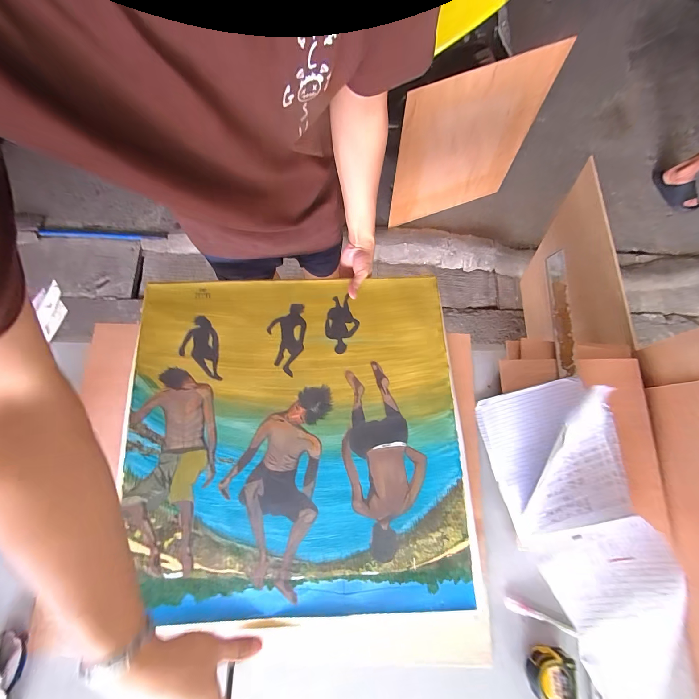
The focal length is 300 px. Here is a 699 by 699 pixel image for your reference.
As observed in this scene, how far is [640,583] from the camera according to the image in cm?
42.6

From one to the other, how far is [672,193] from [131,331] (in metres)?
2.47

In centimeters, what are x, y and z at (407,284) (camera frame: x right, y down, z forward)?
(12.0, -13.6, 62.4)

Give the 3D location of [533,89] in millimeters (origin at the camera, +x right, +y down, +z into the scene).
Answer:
(663, -935, 1076)

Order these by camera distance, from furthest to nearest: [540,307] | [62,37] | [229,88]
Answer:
[540,307] → [229,88] → [62,37]

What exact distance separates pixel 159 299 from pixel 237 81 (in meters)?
0.49

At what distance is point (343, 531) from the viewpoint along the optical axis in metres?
0.53

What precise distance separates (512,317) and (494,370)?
906mm

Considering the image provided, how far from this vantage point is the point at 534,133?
1601 millimetres

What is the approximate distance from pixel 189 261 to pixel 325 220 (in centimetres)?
115.3

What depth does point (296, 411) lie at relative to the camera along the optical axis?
0.57 meters

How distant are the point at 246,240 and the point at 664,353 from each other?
775 mm

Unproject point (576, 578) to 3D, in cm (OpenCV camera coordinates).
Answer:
(33.8, 34.1, 44.6)

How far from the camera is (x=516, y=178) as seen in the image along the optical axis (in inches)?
61.75

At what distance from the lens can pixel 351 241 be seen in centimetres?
61.3

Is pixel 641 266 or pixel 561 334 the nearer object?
pixel 561 334

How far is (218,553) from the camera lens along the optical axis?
519 millimetres

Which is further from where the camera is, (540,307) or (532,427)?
(540,307)

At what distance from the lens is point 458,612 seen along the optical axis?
50.4 cm

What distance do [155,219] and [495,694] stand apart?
1985 millimetres

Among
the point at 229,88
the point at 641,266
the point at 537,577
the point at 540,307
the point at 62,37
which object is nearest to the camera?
the point at 62,37

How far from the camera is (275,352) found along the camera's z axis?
23.55 inches
